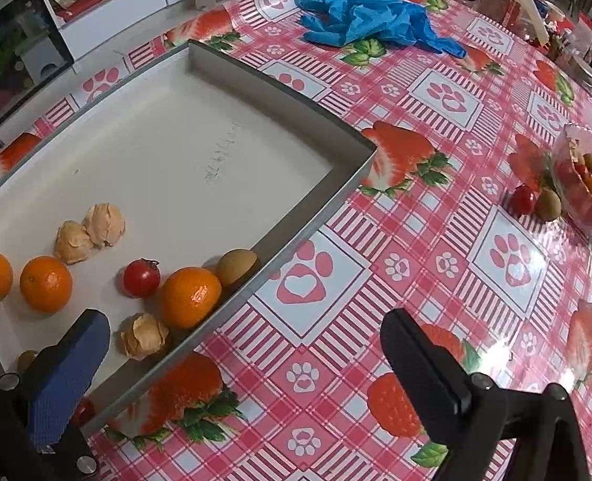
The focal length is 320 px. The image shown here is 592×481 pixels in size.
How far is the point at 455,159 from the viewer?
25.4 cm

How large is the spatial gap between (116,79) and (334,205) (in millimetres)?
238

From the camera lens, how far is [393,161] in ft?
0.818

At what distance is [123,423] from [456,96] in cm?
41.0

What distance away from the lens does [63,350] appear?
0.071m

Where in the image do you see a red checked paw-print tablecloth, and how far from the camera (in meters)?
[409,282], 0.209 meters

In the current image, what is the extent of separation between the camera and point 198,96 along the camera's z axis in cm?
26.3

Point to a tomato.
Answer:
[523, 200]

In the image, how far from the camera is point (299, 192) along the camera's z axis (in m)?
0.228

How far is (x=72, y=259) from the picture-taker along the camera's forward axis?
182 mm

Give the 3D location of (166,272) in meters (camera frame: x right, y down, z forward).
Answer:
(-0.084, 0.022, 0.199)

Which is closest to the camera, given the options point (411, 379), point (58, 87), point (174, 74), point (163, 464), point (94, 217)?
point (411, 379)

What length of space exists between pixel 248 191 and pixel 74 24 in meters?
1.424

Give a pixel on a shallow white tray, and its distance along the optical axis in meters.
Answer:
(168, 134), 0.245 meters

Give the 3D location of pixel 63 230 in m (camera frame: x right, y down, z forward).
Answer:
(-0.156, -0.005, 0.177)

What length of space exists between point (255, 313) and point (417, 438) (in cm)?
13.5

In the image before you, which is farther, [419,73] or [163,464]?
[419,73]

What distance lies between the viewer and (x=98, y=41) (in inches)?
41.99

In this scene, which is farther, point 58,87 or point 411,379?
point 58,87

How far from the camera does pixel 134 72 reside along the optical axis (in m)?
0.233
